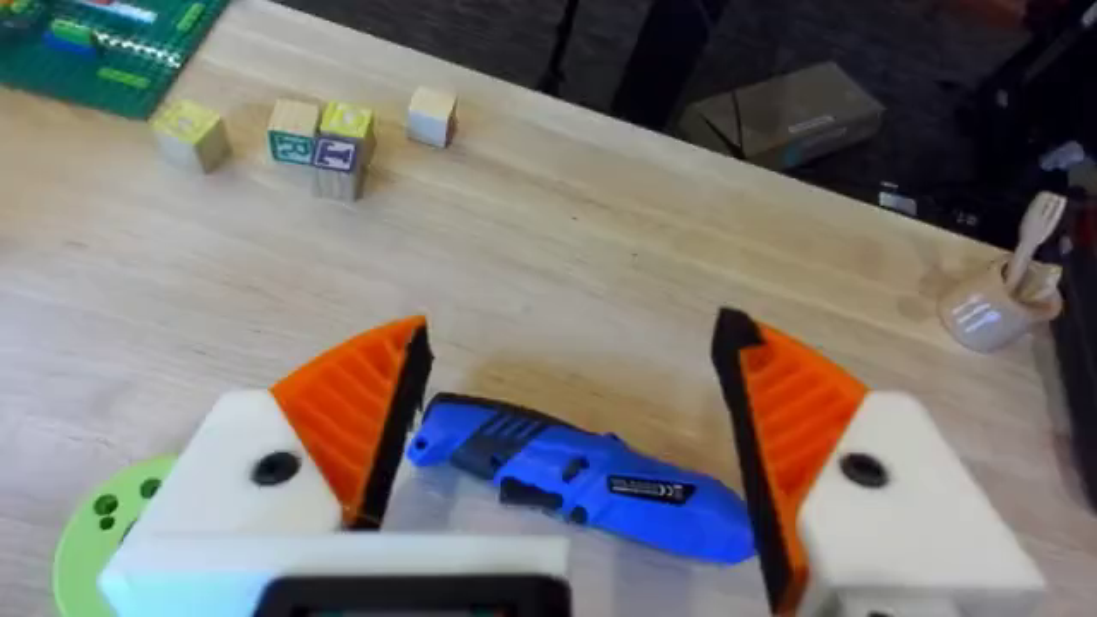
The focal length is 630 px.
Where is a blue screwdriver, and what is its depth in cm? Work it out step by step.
Position in the image: (583, 480)
Endpoints: (575, 522), (603, 434)
Size in pixels = √((603 − 575)² + (522 − 434)²) = 92 px
Real size ≈ 4.9 cm
Depth = focal length × real size ÷ size in pixels = 630 × 4.9 ÷ 92 = 33.6 cm
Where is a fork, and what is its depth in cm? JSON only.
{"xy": [1039, 223], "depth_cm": 45.0}
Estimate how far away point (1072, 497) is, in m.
0.45
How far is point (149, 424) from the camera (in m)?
0.33
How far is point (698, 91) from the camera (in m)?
1.87
